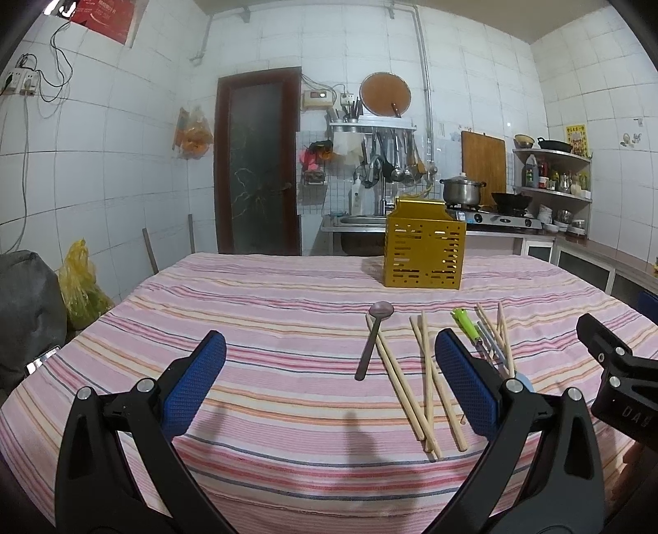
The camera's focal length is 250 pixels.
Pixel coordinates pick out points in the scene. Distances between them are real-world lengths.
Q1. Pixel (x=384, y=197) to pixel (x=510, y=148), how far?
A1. approx 1.25 meters

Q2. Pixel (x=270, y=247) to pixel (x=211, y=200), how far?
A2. approx 0.59 meters

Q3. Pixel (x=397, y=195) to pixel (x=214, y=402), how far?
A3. approx 1.65 meters

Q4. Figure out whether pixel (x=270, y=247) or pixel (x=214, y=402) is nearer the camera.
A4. Pixel (x=214, y=402) sits closer.

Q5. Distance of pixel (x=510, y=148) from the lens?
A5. It's 1.55 meters away.

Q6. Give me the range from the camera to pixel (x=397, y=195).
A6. It's roughly 1.63 meters from the lens.

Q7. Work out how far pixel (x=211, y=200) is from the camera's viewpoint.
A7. Close to 1.73 meters.

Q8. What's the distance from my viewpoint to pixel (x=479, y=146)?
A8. Its depth is about 1.55 meters.

